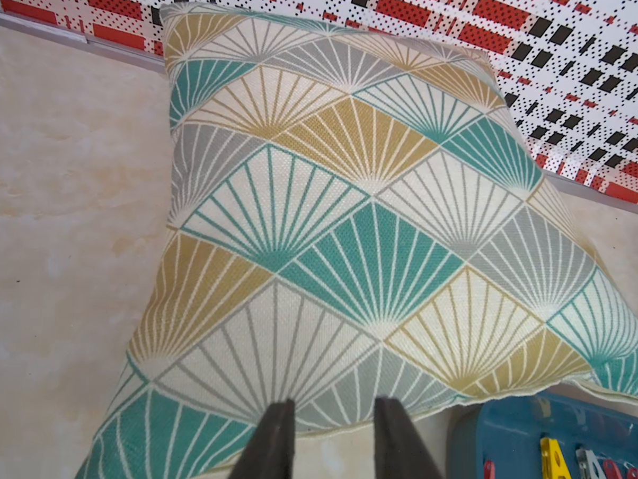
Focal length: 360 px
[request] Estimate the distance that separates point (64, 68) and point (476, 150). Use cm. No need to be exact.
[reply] roughly 47 cm
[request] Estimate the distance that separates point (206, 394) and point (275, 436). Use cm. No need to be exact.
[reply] roughly 12 cm
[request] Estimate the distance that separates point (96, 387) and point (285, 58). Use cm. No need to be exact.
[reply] roughly 28 cm
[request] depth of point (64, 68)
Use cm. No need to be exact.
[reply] It's about 43 cm away.
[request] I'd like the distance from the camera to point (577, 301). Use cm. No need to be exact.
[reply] I'd say 25 cm.
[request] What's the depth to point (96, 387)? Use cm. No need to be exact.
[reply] Its depth is about 29 cm.
